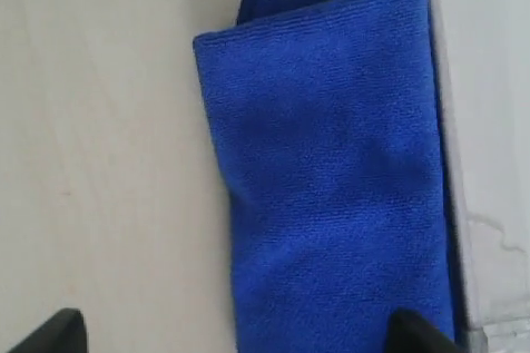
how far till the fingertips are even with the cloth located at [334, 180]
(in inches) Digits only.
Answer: 3.4
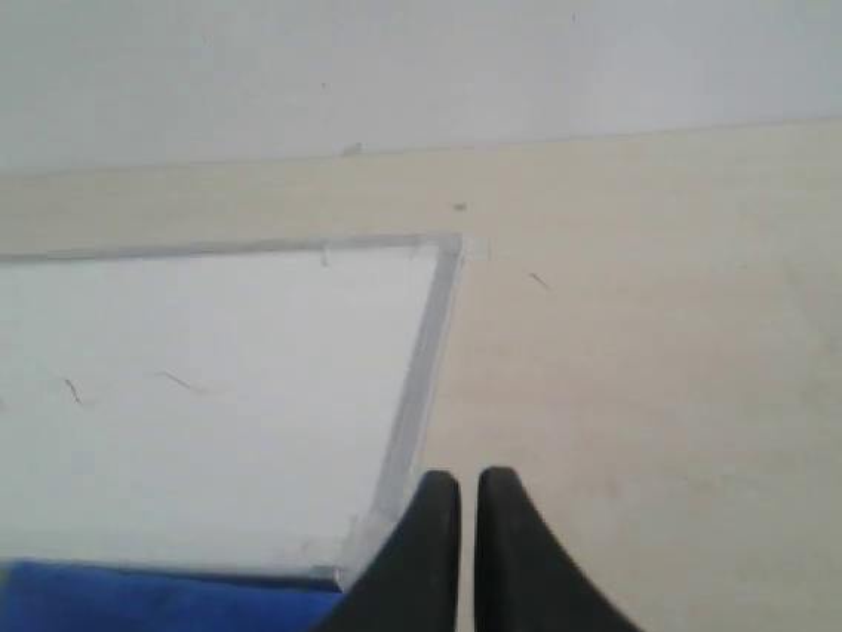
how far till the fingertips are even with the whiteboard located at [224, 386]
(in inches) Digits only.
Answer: 11.8
